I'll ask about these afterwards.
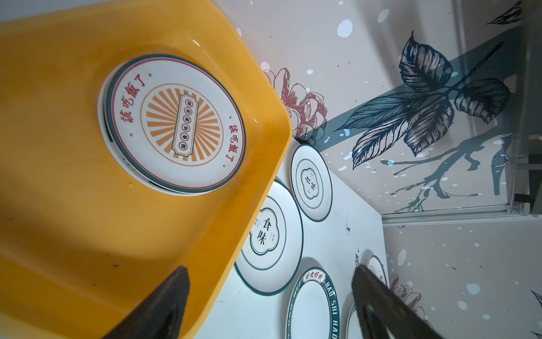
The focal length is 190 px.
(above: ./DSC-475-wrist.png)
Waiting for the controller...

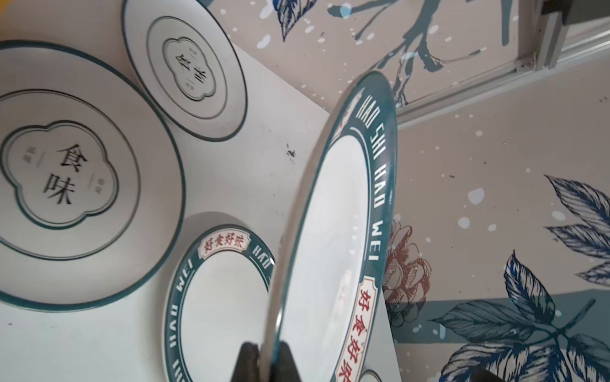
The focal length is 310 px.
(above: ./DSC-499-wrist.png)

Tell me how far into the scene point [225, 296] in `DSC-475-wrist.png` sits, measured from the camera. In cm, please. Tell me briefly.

About 26.8 cm.

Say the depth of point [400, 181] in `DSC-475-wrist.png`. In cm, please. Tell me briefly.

Maybe 63.5 cm.

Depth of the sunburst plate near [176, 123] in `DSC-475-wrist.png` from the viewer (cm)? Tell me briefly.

Somewhere near 25.4 cm.

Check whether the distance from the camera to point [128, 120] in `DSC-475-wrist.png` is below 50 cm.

yes

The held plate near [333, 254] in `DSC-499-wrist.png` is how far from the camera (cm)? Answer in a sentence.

The camera is 18.2 cm from the held plate near [333, 254] in `DSC-499-wrist.png`.

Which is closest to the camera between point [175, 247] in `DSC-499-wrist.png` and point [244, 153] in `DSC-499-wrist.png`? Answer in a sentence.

It looks like point [175, 247] in `DSC-499-wrist.png` is nearer.

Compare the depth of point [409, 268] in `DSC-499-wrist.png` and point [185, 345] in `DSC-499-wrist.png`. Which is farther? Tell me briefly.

Point [409, 268] in `DSC-499-wrist.png`, I'd say.

